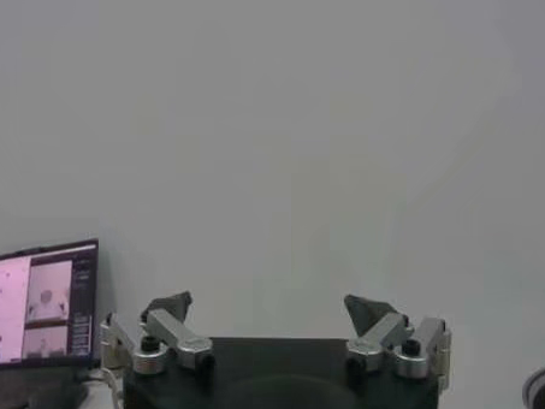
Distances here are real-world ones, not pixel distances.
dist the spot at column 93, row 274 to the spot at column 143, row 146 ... 0.289 m
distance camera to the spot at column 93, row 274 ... 0.804 m
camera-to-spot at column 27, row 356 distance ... 0.796 m
